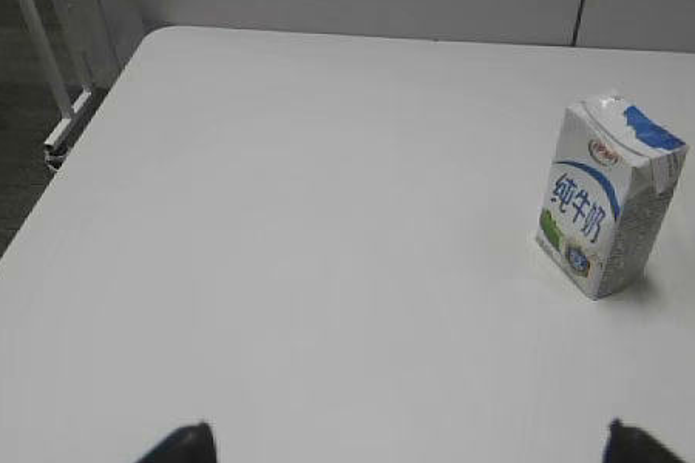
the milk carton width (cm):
7.1
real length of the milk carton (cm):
11.3
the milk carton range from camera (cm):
42.1
